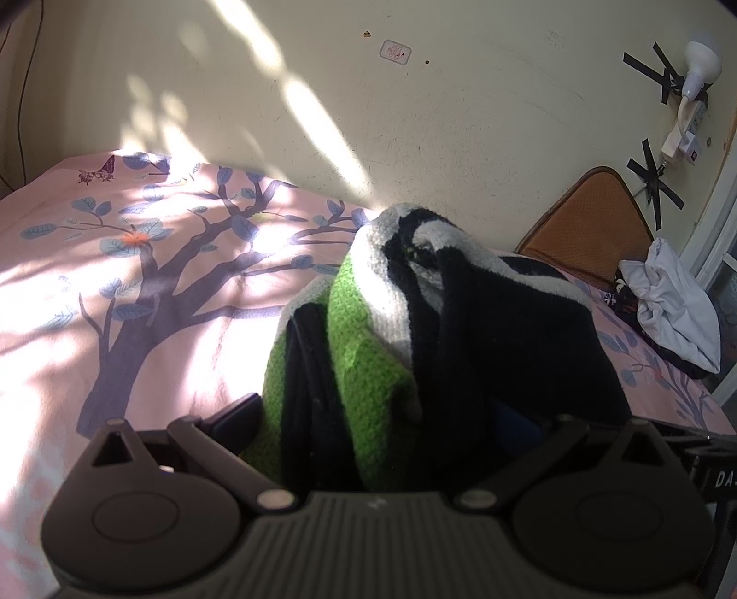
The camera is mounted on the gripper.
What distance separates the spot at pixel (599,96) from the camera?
13.7in
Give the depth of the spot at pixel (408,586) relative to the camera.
1.5in
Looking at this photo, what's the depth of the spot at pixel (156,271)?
7.8in
